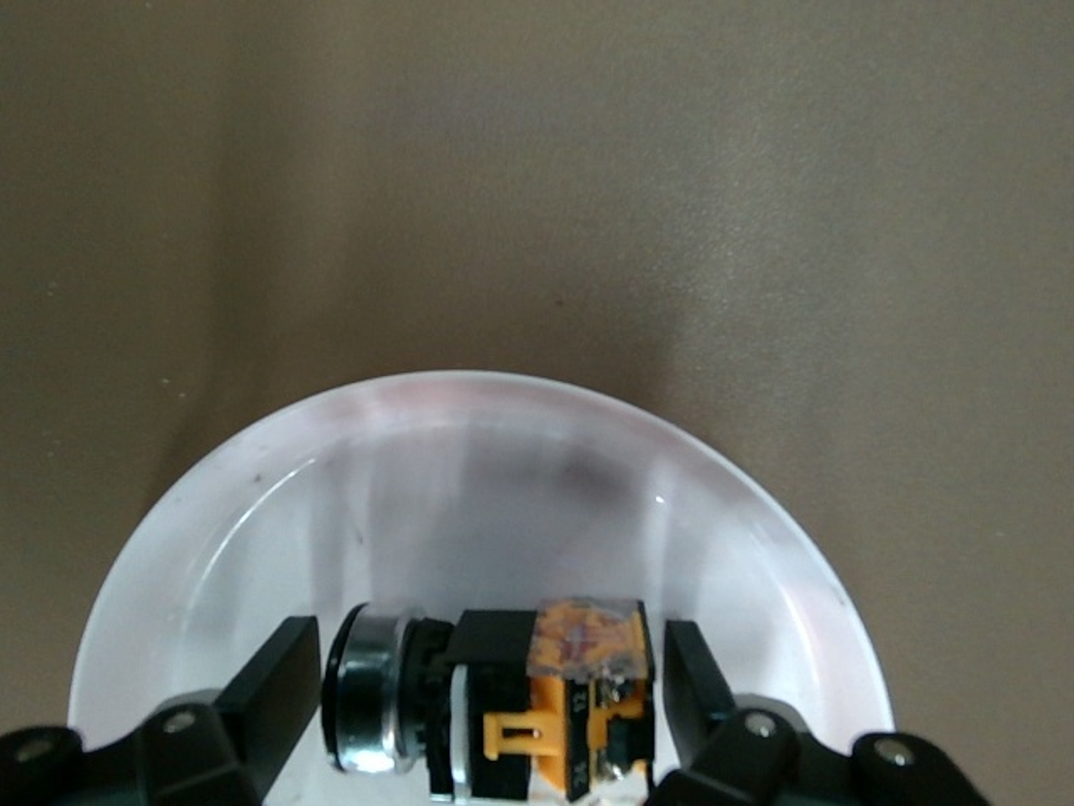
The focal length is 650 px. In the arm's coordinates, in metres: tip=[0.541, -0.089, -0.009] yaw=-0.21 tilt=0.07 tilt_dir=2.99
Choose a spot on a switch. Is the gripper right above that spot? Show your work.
Switch: pixel (554, 707)
Spot straight below the gripper: (498, 642)
Offset right in the picture ≈ 0.016 m
Offset up in the picture ≈ 0.007 m (measured in the arm's xy plane; from this camera angle, the point appears below the landing spot)
Picture right, in the arm's axes = (cos(yaw), sin(yaw)) = (cos(-0.21), sin(-0.21)) = (0.978, -0.208)
Picture up, in the arm's axes = (-sin(yaw), cos(yaw)) = (0.208, 0.978)
Move = offset right · picture right + offset up · picture up = 0.016 · (0.978, -0.208) + 0.007 · (0.208, 0.978) = (0.017, 0.004) m
Goal = tip + move = (0.541, -0.089) + (0.017, 0.004) = (0.558, -0.085) m
Distance to move = √(0.017² + 0.004²) = 0.017 m
Lined up (within 0.02 m)? 0.017 < 0.02, so yes
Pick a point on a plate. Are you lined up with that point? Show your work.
Plate: pixel (505, 472)
Spot straight below the gripper: (498, 642)
Offset right in the picture ≈ 0.004 m
Offset up in the picture ≈ 0.046 m
Picture right, in the arm's axes = (cos(yaw), sin(yaw)) = (cos(-0.21), sin(-0.21)) = (0.978, -0.208)
Picture up, in the arm's axes = (-sin(yaw), cos(yaw)) = (0.208, 0.978)
Move = offset right · picture right + offset up · picture up = 0.004 · (0.978, -0.208) + 0.046 · (0.208, 0.978) = (0.013, 0.044) m
Goal = tip + move = (0.541, -0.089) + (0.013, 0.044) = (0.554, -0.045) m
Distance to move = √(0.013² + 0.044²) = 0.046 m
Lined up (within 0.02 m)? 0.046 ≥ 0.02, so no
